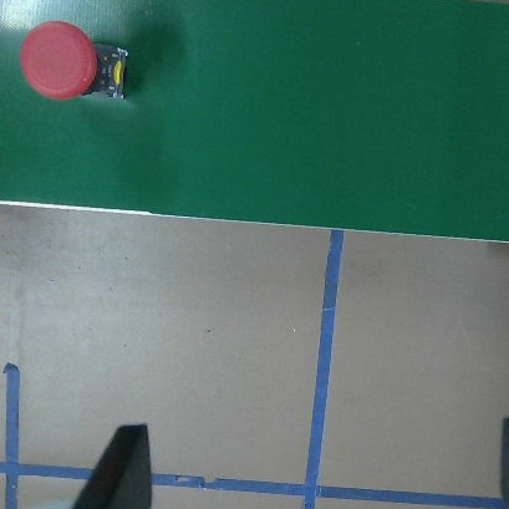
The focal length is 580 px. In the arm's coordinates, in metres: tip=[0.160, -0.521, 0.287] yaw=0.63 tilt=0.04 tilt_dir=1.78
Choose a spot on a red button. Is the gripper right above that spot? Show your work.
Red button: pixel (51, 60)
Going straight down, the gripper lands at: (292, 274)
Gap right in the image ≈ -0.128 m
Gap up in the image ≈ 0.138 m
Image right, in the arm's axes = (cos(yaw), sin(yaw)) = (cos(0.63), sin(0.63)) = (0.808, 0.589)
Image up, in the arm's axes = (-sin(yaw), cos(yaw)) = (-0.589, 0.808)
Move = gap right × image right + gap up × image up = -0.128 × (0.808, 0.589) + 0.138 × (-0.589, 0.808) = (-0.185, 0.036) m
Target = tip + move = (0.160, -0.521) + (-0.185, 0.036) = (-0.025, -0.485) m
Distance to move = √((-0.185)² + 0.036²) = 0.188 m
Lined up (within 0.02 m)? 0.188 ≥ 0.02, so no
